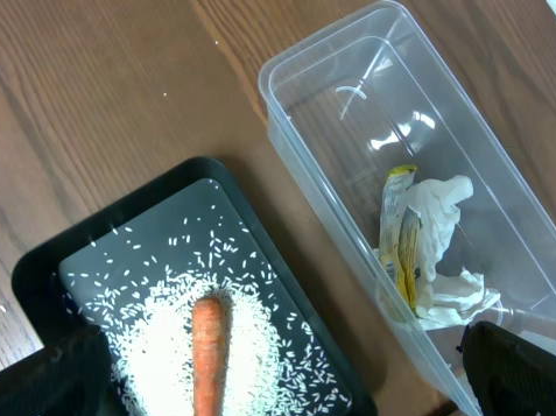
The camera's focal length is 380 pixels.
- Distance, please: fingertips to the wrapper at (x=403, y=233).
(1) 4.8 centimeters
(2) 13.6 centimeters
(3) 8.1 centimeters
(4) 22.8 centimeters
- 4
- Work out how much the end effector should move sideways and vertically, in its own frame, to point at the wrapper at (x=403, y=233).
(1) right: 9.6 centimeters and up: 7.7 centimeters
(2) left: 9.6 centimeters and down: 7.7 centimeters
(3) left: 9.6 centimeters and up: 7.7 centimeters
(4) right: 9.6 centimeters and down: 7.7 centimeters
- 4
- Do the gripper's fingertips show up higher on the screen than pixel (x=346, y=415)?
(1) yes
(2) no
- 1
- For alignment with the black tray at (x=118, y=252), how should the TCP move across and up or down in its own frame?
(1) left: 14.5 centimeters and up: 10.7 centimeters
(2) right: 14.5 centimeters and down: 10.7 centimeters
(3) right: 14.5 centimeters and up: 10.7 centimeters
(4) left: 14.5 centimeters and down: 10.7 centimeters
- 4
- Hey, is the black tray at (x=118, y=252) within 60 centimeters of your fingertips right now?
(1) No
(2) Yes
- 2
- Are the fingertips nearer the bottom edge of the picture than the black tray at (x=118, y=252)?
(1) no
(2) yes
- 2
